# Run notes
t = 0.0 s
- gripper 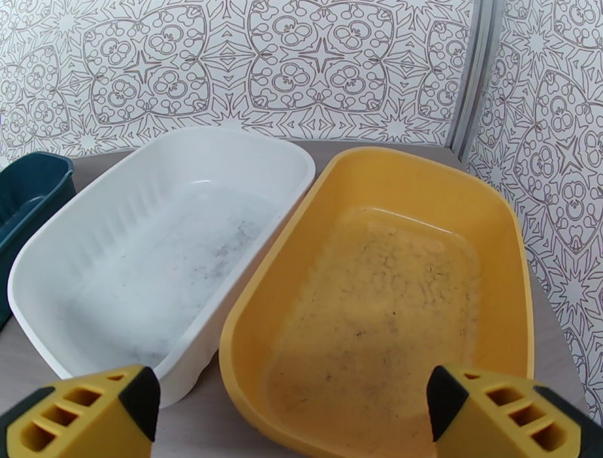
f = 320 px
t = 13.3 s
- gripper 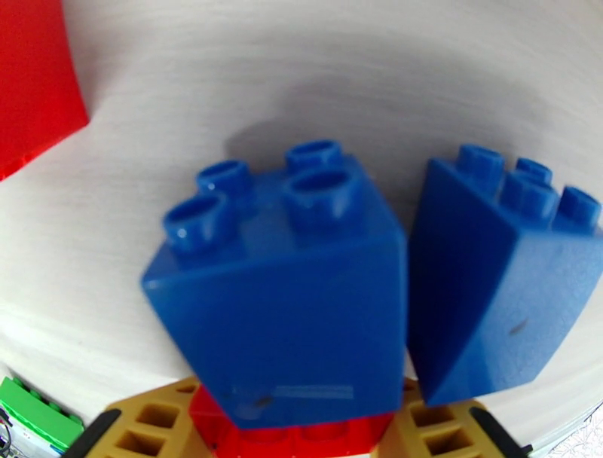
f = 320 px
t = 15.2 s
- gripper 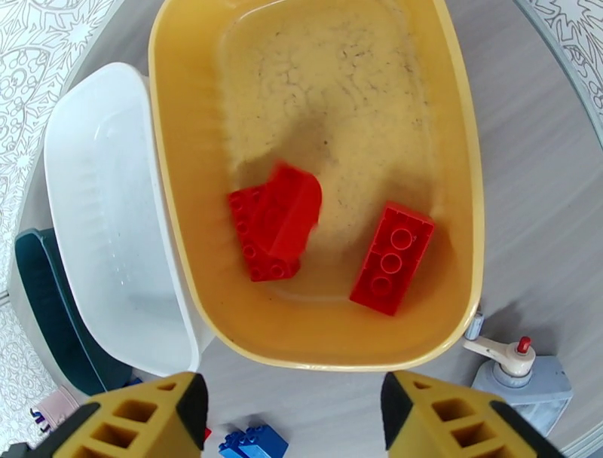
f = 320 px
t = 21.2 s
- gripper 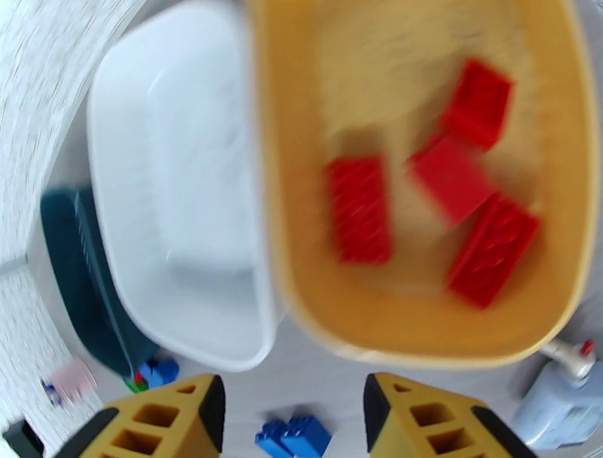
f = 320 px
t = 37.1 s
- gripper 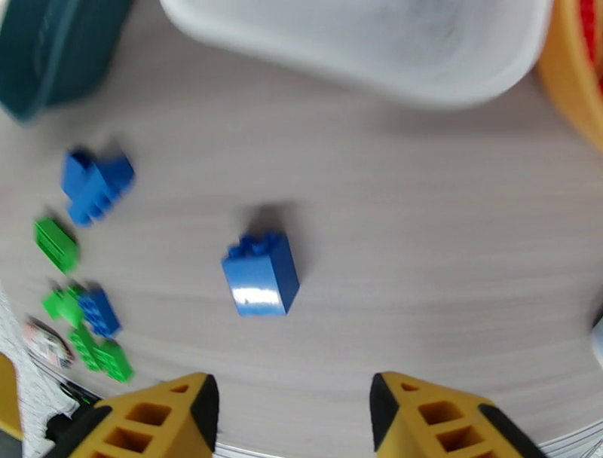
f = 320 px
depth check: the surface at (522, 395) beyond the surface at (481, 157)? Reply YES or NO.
YES

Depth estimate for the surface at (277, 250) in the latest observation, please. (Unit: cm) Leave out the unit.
17.7

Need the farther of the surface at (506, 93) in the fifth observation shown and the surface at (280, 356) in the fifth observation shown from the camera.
surface at (280, 356) in the fifth observation shown

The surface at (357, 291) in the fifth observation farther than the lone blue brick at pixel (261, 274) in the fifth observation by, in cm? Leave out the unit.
2.6

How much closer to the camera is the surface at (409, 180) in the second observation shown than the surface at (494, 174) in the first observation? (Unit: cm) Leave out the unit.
33.4

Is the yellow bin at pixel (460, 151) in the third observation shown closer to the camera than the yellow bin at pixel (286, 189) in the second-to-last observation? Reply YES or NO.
YES

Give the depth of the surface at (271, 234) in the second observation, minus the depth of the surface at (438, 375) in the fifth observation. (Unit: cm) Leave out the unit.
-16.9

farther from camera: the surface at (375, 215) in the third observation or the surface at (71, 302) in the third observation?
surface at (71, 302) in the third observation

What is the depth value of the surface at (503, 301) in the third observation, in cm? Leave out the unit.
18.3

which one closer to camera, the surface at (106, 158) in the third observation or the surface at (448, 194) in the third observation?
surface at (448, 194) in the third observation

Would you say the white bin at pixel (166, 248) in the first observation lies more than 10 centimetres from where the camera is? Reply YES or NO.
YES

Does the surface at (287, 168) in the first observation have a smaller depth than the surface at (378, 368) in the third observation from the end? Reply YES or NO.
NO

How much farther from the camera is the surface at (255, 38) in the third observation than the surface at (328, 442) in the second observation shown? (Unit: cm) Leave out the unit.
12.7

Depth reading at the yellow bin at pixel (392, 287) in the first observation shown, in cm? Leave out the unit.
23.6

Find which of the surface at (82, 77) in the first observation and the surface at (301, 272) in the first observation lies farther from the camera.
surface at (82, 77) in the first observation

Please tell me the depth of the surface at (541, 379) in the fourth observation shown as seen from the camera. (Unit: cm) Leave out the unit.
15.3

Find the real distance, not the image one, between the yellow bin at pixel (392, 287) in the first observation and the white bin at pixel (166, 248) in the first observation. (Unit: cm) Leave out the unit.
18.6

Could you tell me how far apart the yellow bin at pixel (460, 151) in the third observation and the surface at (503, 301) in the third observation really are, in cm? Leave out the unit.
12.2

